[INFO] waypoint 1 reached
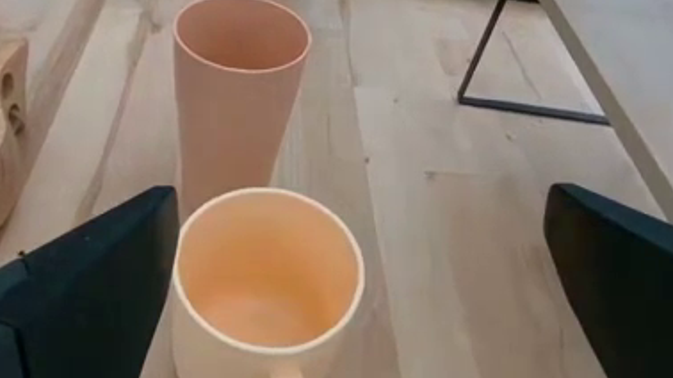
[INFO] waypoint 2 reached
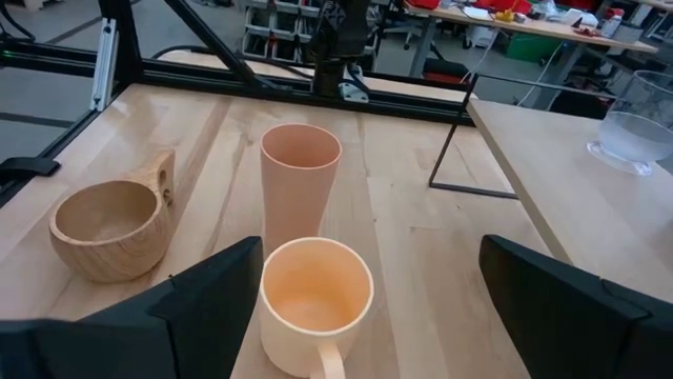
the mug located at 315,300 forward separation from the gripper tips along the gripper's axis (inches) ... 6.7
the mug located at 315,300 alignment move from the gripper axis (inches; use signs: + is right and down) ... (-1.3, 6.1)
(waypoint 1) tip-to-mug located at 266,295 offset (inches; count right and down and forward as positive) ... (-1.3, 6.1, 6.7)
